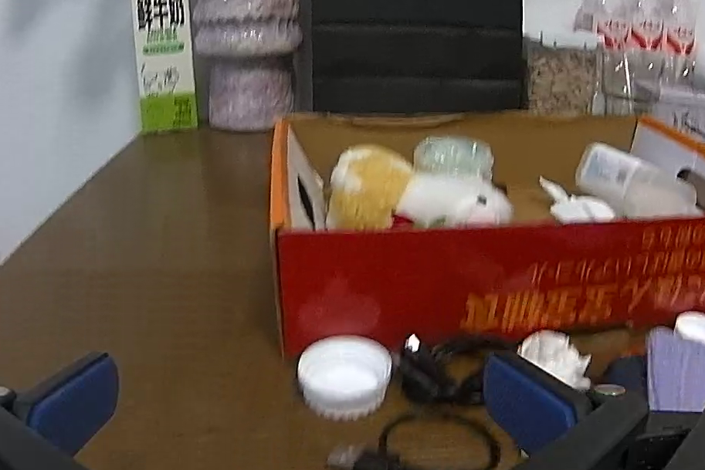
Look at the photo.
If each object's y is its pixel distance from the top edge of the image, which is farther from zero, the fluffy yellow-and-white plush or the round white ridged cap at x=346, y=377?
the round white ridged cap
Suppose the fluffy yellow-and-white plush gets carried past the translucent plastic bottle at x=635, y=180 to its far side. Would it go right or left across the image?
right
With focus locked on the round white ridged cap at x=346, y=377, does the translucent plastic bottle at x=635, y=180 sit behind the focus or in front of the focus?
behind the focus
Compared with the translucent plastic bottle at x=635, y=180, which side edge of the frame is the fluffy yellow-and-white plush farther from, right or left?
right
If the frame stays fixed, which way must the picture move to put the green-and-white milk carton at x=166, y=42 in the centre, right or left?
right
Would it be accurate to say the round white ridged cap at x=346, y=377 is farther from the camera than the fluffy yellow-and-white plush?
no
